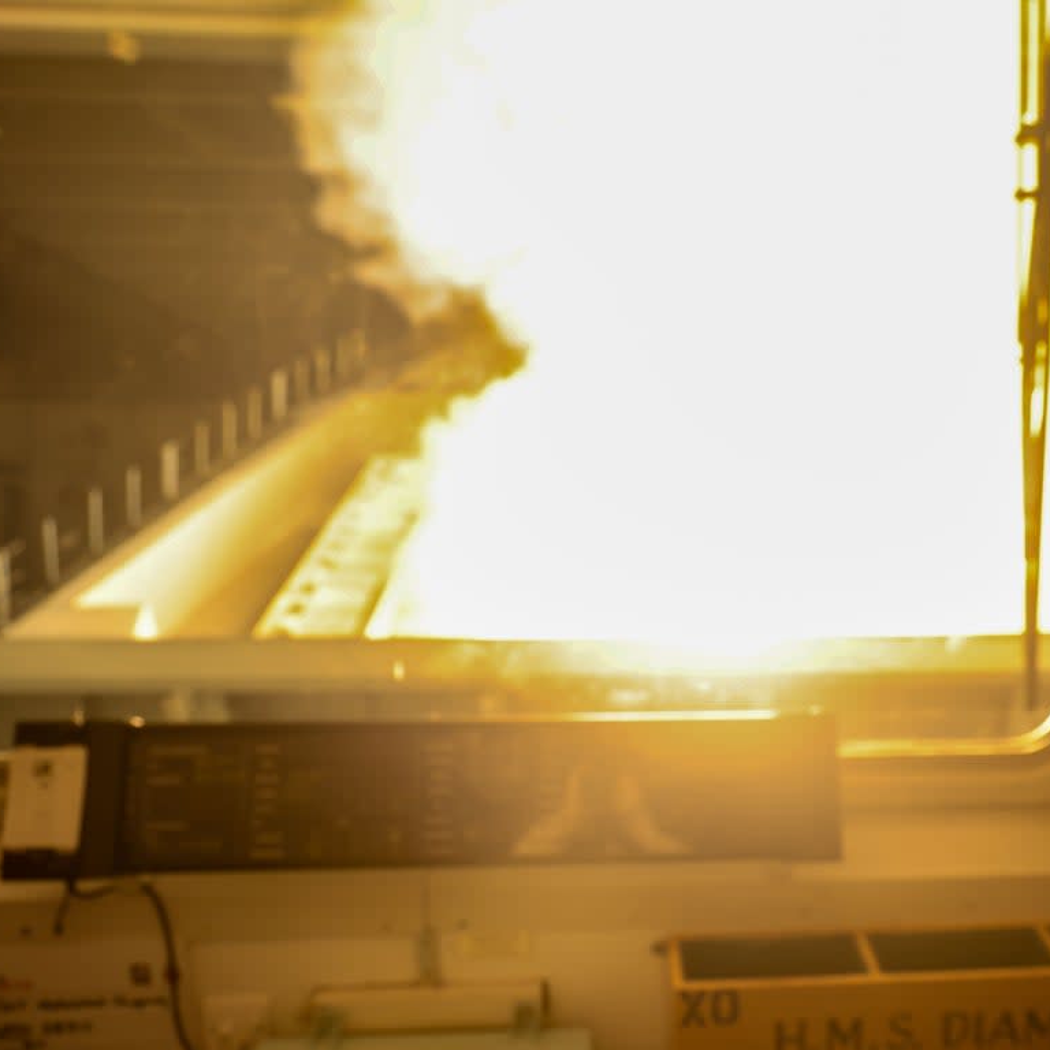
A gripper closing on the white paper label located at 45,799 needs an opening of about 53 millimetres.
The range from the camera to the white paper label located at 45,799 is 763 millimetres.
